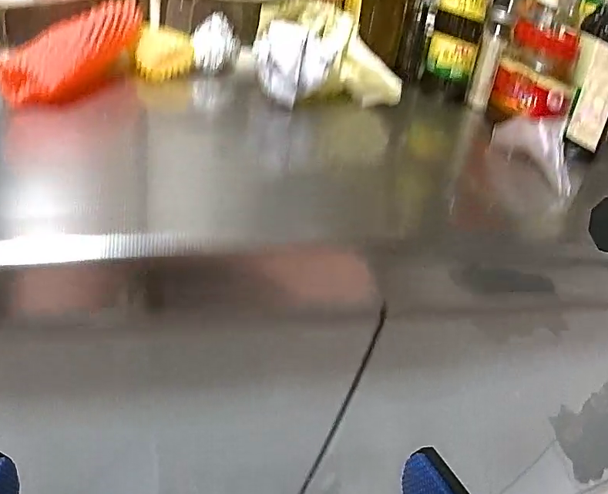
what is distance of the spot at [381, 260] to the camera
(Unit: cm)
21.4 centimetres
Is the distance from the camera to the spot at [581, 189] smaller than the distance from the camera to the spot at [162, 445]? Answer yes or no.
No
Which is nearest the camera out of the spot at [435, 106] and the spot at [6, 368]?
The spot at [6, 368]
How far back from the lens is the spot at [458, 66] (cm)?
44.5 centimetres
Let me know the depth of the spot at [361, 367]. (Unit: cm)
30.1 centimetres
